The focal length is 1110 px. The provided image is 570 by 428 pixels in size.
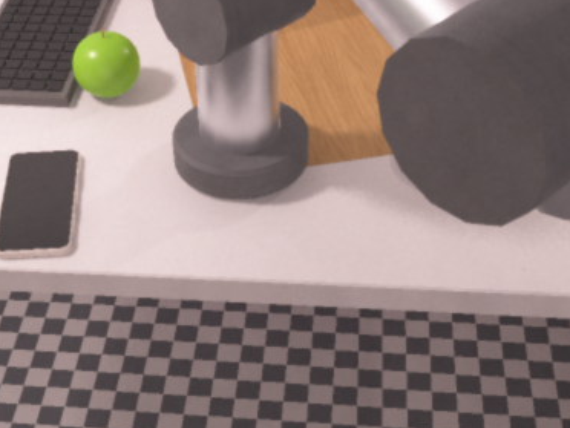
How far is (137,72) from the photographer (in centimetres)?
115.6

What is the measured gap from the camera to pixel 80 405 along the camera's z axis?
2.027 meters

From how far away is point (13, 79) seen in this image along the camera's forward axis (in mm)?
1176

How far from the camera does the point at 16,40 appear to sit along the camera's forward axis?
1235mm

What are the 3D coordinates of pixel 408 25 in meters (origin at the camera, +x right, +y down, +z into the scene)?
(0.063, -0.097, 0.580)

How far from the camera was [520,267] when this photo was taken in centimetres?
97.1

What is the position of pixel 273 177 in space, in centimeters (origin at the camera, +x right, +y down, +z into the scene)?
(-1.1, -3.4, 103.1)

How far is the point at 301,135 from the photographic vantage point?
1.059m

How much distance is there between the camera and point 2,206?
3.364 feet

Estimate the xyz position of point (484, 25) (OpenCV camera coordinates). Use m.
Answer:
(0.091, -0.086, 0.517)

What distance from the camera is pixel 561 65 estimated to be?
0.509m

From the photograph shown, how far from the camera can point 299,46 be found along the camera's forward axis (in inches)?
48.98
